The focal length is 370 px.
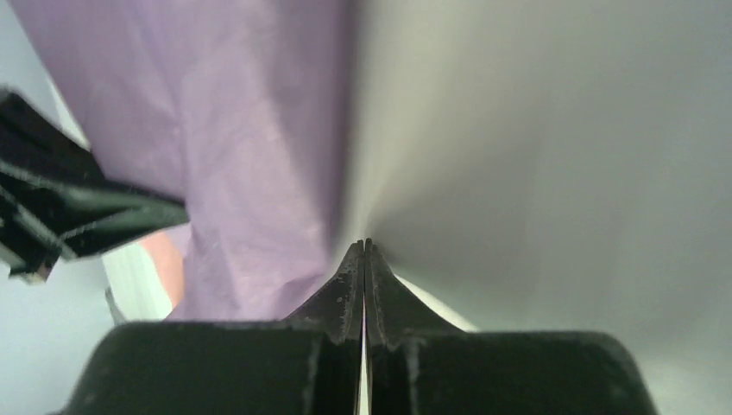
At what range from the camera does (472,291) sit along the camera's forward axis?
0.399 feet

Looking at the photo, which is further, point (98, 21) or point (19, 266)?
point (19, 266)

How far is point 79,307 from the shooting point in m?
0.703

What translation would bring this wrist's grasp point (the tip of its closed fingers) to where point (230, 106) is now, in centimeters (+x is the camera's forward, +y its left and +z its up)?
(1.8, 6.1, 6.2)

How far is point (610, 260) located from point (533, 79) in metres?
0.047

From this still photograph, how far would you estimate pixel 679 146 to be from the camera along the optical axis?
0.074 meters

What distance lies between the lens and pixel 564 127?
0.088 meters

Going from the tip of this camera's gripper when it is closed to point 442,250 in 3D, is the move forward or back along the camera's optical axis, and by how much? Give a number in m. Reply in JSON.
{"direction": "back", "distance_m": 0.024}

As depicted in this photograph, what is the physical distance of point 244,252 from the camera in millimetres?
207

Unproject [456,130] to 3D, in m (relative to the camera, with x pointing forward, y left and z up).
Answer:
(0.109, -0.025, 0.023)

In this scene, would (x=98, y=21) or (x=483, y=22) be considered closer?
(x=483, y=22)

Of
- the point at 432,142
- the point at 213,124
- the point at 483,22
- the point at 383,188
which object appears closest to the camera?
the point at 483,22

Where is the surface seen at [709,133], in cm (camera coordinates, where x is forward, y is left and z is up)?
(7.0, -6.5, 1.4)

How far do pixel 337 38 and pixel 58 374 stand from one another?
90.5cm

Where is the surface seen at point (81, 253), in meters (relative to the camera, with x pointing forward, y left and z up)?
(0.238, 0.186, -0.030)

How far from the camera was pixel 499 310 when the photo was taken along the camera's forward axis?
11.6 centimetres

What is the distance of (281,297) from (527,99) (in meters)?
0.158

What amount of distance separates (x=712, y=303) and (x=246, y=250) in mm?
190

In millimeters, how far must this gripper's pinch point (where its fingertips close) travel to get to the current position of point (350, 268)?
37

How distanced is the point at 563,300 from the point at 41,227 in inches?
10.69

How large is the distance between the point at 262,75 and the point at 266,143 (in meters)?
0.029

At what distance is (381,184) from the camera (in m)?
0.137

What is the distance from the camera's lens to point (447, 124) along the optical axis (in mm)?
110

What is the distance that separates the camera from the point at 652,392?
0.091 m

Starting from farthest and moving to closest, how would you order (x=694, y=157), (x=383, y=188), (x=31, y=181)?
(x=31, y=181) > (x=383, y=188) > (x=694, y=157)

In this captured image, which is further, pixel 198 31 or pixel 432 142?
pixel 198 31

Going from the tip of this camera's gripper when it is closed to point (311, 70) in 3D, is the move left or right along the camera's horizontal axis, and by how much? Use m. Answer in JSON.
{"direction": "left", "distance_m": 0.020}
